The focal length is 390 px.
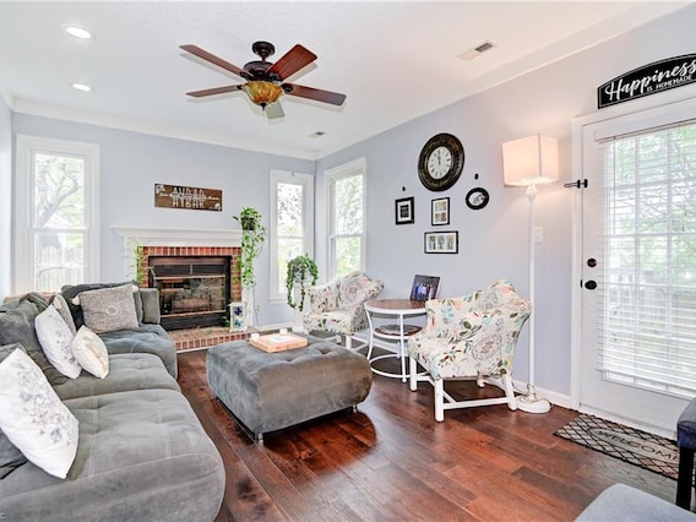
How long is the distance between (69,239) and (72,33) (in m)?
2.46

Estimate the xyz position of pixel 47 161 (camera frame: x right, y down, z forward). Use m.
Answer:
(-3.37, -1.12, 4.44)

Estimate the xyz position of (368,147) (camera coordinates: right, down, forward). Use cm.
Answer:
(27, -150, 514)

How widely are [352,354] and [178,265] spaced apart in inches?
130

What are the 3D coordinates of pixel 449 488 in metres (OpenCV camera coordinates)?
(0.52, 1.17, 2.00)

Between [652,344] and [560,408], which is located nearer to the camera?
[652,344]

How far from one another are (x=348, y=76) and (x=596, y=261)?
260 centimetres

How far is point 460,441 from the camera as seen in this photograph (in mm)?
2492

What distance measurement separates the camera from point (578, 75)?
9.56ft

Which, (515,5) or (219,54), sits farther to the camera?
(219,54)

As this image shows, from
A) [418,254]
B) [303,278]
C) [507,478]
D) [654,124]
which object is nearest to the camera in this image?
[507,478]

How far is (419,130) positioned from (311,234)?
2.61m

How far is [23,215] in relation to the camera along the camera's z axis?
4.26 metres

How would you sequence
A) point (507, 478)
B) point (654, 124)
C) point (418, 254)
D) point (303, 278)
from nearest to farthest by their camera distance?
point (507, 478) → point (654, 124) → point (418, 254) → point (303, 278)

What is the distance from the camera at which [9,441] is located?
136 cm

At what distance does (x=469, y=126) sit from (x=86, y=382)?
3.67 metres

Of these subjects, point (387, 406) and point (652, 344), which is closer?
point (652, 344)

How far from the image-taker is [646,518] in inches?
43.1

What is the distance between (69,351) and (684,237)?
152 inches

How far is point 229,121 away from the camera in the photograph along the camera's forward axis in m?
4.87

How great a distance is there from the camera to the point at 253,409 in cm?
247

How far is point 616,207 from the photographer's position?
8.92 ft

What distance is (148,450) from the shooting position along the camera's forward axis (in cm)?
152
